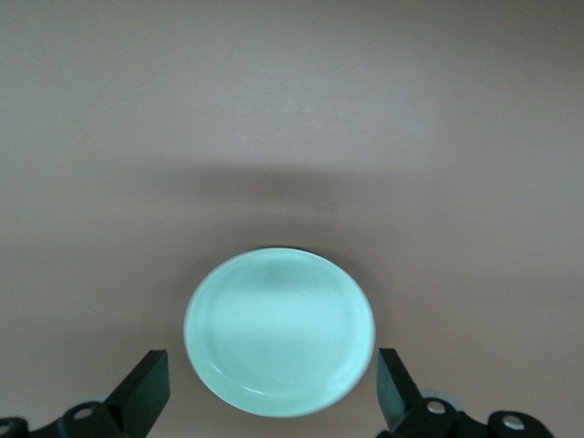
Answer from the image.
The distance separating point <395, 245> and the green plate seen at <280, 332> is roughly 14.6 cm.
The distance of point <395, 213> from point <482, 372> is about 20.4 cm.
Measured from the camera, point <442, 343> is 36.9 cm away.
The 3D distance between point <315, 303> and point <37, 173> comes to 29.1 cm.
The z-distance from the camera to the green plate seen at <280, 332> is 36.4 cm.
Point <37, 173> lies at roughly 32.6 cm from the camera.
